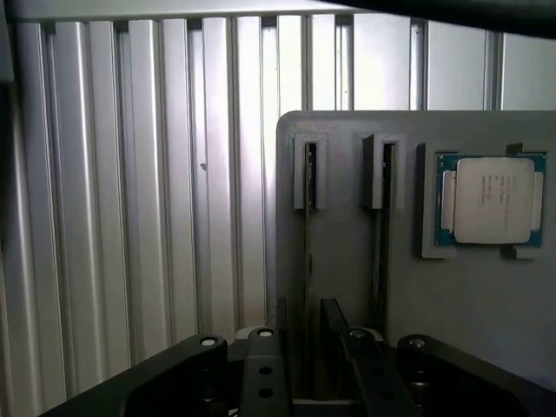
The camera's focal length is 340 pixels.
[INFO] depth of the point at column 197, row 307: 7.7 inches
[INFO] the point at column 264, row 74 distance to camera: 7.3 inches
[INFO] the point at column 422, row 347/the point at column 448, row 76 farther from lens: the point at column 448, row 76
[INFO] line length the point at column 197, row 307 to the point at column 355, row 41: 6.7 inches
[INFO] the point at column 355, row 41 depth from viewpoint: 7.1 inches
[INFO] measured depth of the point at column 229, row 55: 7.3 inches
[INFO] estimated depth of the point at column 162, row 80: 7.4 inches
